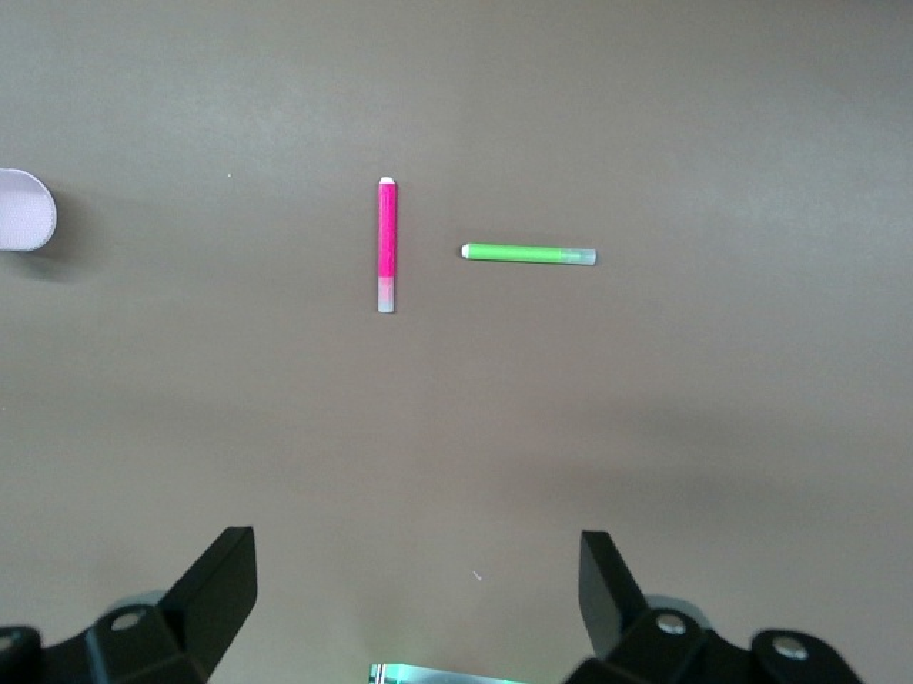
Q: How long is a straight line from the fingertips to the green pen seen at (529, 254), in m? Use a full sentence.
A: The gap from the gripper tips to the green pen seen at (529, 254) is around 0.422 m.
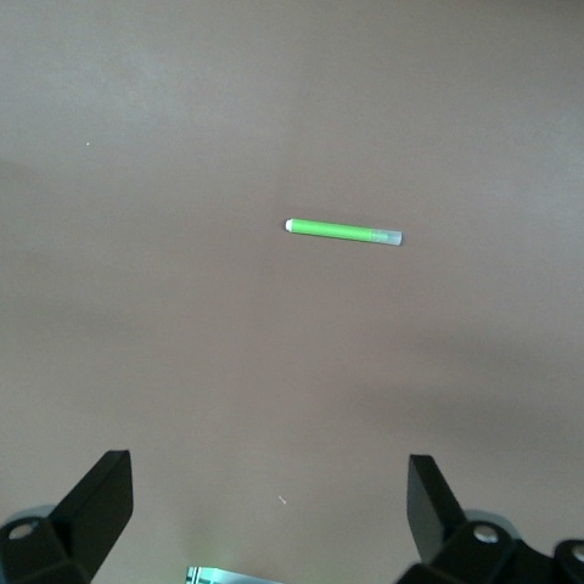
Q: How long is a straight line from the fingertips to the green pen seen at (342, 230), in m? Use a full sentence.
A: The gap from the gripper tips to the green pen seen at (342, 230) is around 0.405 m.
